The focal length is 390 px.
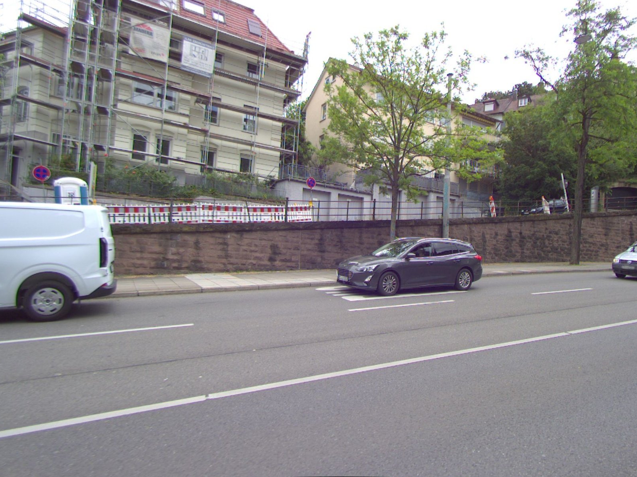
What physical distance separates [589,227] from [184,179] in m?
26.2

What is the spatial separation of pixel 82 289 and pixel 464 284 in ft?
30.8

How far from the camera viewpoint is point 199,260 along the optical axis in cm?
1451

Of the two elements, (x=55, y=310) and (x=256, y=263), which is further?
(x=256, y=263)

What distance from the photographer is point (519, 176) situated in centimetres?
3223

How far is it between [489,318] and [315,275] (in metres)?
6.54

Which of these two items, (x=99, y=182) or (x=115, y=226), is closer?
(x=115, y=226)

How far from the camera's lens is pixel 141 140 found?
93.2ft

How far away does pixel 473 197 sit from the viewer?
34.2 meters

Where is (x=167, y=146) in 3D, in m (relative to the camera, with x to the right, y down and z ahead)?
(-9.12, -5.39, 24.55)

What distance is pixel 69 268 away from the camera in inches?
286

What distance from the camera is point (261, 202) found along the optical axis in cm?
2490

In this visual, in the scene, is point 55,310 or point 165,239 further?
point 165,239

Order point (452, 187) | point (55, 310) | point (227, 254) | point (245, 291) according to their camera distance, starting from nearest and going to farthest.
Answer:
point (55, 310) < point (245, 291) < point (227, 254) < point (452, 187)

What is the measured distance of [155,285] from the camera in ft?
33.0

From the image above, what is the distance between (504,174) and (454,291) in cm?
2686

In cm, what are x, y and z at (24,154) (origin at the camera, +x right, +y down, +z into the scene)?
(-1615, -448, 2278)

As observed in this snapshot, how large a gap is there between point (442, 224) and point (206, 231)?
11.6 metres

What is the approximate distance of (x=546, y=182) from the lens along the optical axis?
30.2m

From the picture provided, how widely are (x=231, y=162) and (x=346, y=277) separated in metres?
18.5

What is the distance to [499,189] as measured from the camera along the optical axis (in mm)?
38433

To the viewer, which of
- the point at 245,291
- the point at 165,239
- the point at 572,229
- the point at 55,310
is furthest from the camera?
the point at 572,229

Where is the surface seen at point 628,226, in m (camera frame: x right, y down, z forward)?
(20.79, -0.77, 24.98)
